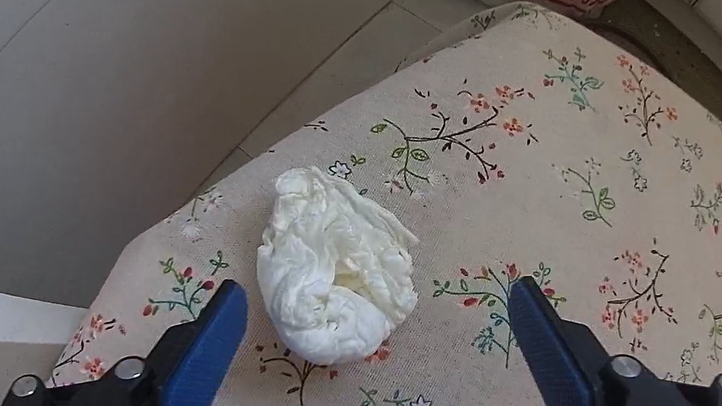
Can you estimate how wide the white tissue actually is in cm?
5.7 cm.

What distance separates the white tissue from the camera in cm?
13.9 cm.

